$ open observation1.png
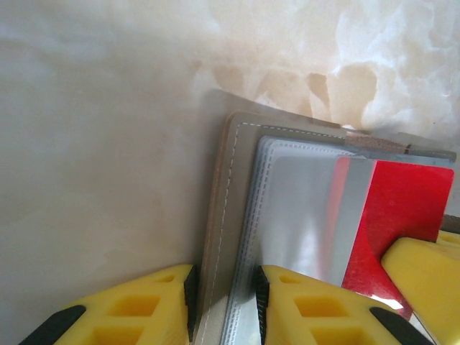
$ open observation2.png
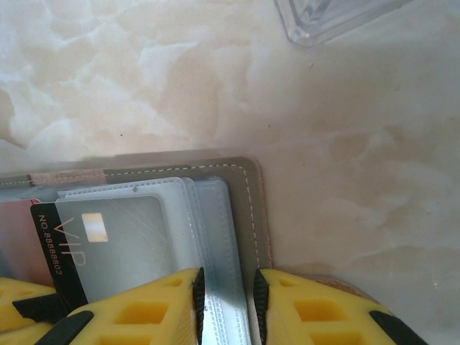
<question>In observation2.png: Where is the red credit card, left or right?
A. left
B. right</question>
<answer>A. left</answer>
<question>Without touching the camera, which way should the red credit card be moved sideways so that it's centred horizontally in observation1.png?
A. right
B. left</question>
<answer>B. left</answer>
